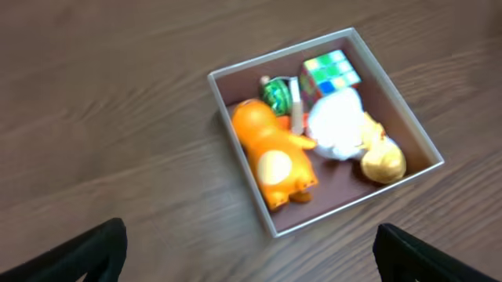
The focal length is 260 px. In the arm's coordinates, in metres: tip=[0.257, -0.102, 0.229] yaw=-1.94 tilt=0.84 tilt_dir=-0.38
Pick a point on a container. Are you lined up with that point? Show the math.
Container: pixel (343, 189)
Where the gripper would land if it went straight down: (247, 239)
Offset right in the picture ≈ 0.127 m
Offset up in the picture ≈ 0.064 m
Picture right, in the arm's axes = (cos(yaw), sin(yaw)) = (cos(-1.94), sin(-1.94)) = (-0.361, -0.933)
Picture up, in the arm's axes = (-sin(yaw), cos(yaw)) = (0.933, -0.361)
Move = offset right × picture right + offset up × picture up = 0.127 × (-0.361, -0.933) + 0.064 × (0.933, -0.361) = (0.014, -0.142) m
Target = tip + move = (0.257, -0.102) + (0.014, -0.142) = (0.271, -0.244) m
Distance to move = √(0.014² + (-0.142)²) = 0.143 m
Lined up (within 0.02 m)? 0.143 ≥ 0.02, so no
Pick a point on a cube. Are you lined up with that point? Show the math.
Cube: pixel (328, 74)
Where the gripper would land if it went straight down: (247, 239)
Offset right in the picture ≈ 0.104 m
Offset up in the picture ≈ 0.205 m
Picture right, in the arm's axes = (cos(yaw), sin(yaw)) = (cos(-1.94), sin(-1.94)) = (-0.361, -0.933)
Picture up, in the arm's axes = (-sin(yaw), cos(yaw)) = (0.933, -0.361)
Move = offset right × picture right + offset up × picture up = 0.104 × (-0.361, -0.933) + 0.205 × (0.933, -0.361) = (0.154, -0.171) m
Target = tip + move = (0.257, -0.102) + (0.154, -0.171) = (0.411, -0.273) m
Distance to move = √(0.154² + (-0.171)²) = 0.230 m
Lined up (within 0.02 m)? 0.230 ≥ 0.02, so no
